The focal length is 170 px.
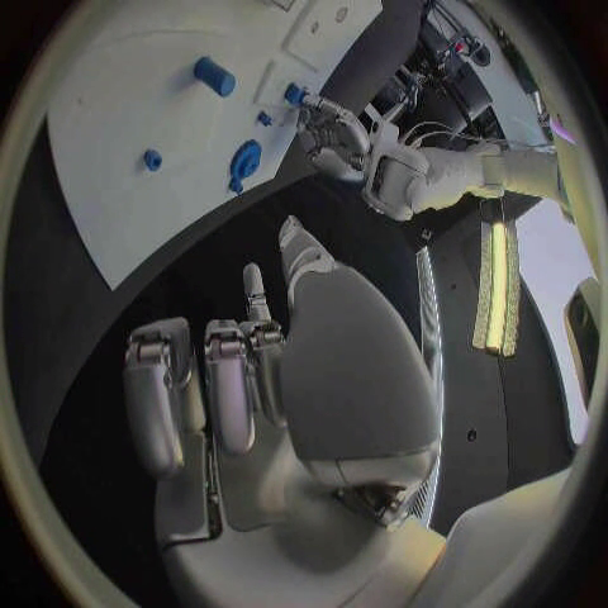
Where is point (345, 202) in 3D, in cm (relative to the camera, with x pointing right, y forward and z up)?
(43.6, 146.1, 76.7)

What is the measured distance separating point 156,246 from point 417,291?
246.1cm

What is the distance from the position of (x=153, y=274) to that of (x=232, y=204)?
0.647 ft

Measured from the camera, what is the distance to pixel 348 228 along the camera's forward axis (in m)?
1.34

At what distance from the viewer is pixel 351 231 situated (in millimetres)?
1349

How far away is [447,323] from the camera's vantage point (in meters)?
1.45

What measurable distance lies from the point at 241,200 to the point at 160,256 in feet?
0.68

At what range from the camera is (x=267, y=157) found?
0.953 feet

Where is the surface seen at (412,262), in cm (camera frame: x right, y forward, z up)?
(161.6, 209.1, 47.1)

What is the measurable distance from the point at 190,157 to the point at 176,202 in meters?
0.05

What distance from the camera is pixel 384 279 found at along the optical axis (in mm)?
1443

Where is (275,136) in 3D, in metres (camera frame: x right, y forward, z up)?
(-0.042, 0.251, 0.244)

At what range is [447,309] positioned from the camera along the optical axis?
1518 millimetres

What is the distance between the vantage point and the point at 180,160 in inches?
5.21

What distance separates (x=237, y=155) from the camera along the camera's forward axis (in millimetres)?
208

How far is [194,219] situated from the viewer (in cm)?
23.5
